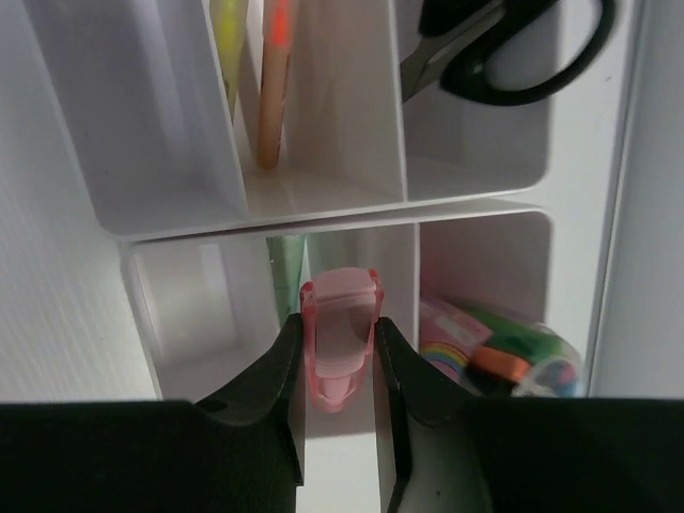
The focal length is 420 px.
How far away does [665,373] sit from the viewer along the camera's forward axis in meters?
0.455

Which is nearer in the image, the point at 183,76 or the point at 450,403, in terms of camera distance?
the point at 450,403

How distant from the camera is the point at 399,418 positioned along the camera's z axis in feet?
0.259

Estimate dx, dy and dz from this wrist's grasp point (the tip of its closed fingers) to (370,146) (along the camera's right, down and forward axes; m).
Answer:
(0.010, -0.064, 0.007)

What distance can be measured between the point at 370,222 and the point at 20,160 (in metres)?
0.159

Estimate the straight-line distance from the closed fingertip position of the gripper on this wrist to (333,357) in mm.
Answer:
14

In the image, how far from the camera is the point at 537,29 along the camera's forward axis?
13.2 cm

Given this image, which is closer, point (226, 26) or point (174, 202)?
point (226, 26)

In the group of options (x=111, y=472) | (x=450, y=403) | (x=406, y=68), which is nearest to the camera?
(x=111, y=472)

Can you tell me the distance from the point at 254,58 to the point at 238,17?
0.072 m

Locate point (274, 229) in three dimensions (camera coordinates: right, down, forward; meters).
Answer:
(-0.027, -0.011, 0.149)

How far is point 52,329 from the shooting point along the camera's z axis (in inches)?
8.14

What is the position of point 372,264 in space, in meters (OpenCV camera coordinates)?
(0.010, 0.001, 0.185)

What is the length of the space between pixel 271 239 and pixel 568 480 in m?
0.216

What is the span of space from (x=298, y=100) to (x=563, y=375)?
16.3 cm

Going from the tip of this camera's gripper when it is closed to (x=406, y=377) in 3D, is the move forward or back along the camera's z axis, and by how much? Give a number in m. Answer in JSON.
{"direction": "back", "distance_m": 0.061}

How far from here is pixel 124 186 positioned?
0.201m

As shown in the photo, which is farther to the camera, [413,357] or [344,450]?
[344,450]

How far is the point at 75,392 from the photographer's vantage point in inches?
8.66

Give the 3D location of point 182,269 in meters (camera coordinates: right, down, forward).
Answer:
(-0.089, 0.004, 0.224)

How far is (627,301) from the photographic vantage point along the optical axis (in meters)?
0.469

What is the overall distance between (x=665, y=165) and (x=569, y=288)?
15.2 centimetres

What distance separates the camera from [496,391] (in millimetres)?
144

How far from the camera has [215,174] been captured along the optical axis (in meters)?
0.175

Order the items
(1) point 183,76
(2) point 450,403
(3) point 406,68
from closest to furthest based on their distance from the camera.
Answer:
(2) point 450,403 < (3) point 406,68 < (1) point 183,76

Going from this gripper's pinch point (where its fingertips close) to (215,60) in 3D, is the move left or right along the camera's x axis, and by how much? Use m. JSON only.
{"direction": "left", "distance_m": 0.038}

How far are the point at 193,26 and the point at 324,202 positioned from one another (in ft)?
0.237
